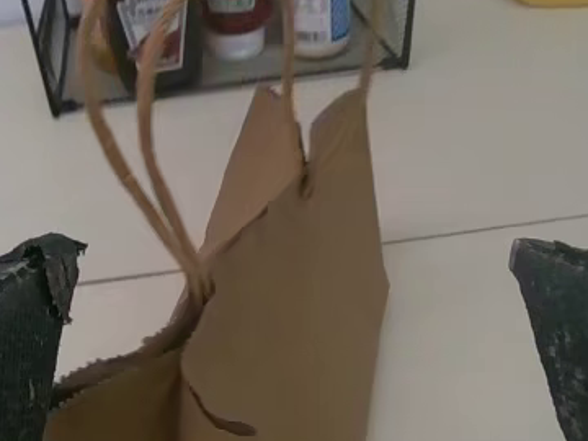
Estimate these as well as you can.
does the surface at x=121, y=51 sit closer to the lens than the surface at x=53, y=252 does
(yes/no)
No
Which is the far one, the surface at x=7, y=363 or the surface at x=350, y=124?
The surface at x=350, y=124
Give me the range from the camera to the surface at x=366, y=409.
290 mm
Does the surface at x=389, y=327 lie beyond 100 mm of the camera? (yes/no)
Yes
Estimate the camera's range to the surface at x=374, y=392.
309 mm
